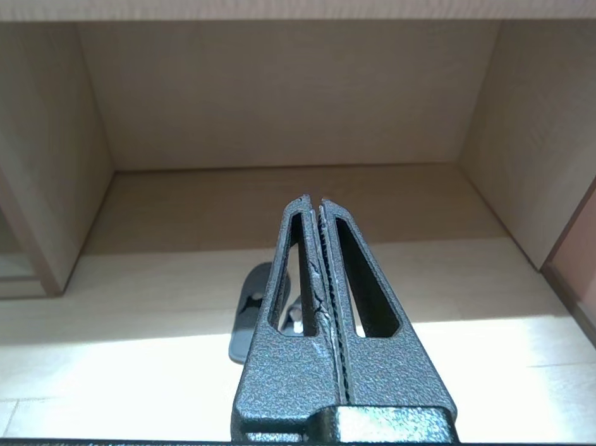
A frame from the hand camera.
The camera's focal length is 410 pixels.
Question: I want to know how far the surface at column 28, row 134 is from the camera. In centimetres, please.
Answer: 80.6 centimetres

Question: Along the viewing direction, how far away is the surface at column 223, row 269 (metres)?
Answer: 1.020 metres

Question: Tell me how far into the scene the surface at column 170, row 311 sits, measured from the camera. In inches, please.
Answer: 36.1 inches

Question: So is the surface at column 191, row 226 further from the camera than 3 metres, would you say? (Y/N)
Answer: N

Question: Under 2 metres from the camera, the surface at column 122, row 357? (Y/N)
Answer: Y

